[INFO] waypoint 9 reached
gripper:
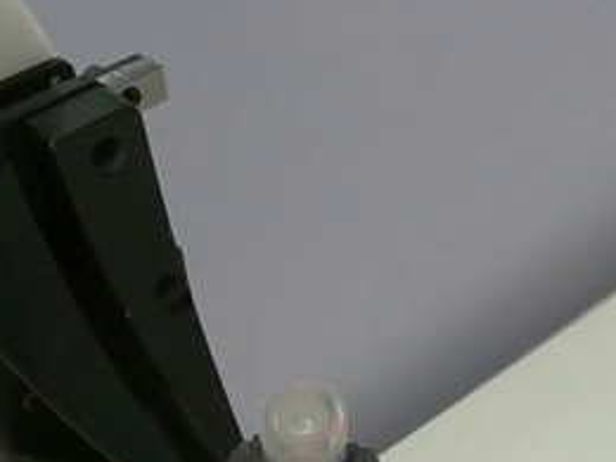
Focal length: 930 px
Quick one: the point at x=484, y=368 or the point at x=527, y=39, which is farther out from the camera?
point at x=484, y=368
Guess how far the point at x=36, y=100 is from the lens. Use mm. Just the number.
189
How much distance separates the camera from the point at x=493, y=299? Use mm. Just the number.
689
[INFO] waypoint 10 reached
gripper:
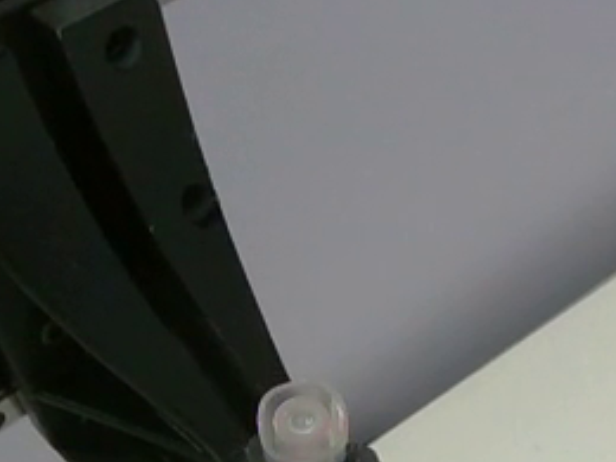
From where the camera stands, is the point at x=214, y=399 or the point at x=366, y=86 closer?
point at x=214, y=399
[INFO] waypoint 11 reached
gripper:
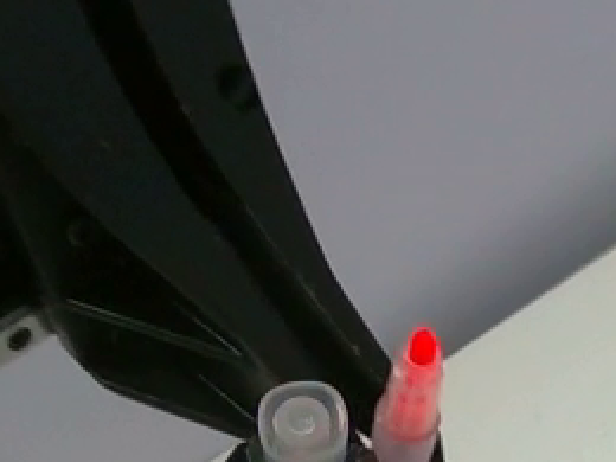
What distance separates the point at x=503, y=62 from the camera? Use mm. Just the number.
603
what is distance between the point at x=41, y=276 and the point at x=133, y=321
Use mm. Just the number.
21
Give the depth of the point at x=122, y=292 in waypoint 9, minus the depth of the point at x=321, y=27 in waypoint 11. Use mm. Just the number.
-382
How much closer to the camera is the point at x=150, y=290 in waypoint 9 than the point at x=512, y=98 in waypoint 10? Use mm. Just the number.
413
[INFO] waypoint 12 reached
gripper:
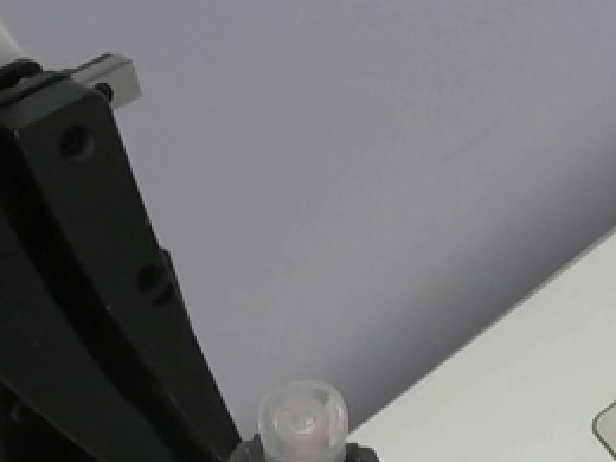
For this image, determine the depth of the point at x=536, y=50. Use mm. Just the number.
641
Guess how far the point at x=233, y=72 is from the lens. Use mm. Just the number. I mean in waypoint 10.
574
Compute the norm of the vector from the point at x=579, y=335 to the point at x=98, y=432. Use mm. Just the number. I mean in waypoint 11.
357
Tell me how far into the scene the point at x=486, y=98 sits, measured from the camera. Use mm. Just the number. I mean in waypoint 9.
625
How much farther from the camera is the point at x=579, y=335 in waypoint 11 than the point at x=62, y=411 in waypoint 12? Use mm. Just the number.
414
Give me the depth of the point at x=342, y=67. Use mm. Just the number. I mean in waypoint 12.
613
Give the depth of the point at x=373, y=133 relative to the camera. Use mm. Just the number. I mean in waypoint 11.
612
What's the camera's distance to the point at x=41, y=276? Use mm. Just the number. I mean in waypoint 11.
192
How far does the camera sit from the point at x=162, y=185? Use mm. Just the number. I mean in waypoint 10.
181
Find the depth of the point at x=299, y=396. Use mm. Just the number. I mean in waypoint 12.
132
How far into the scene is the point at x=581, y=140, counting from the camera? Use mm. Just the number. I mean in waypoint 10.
632
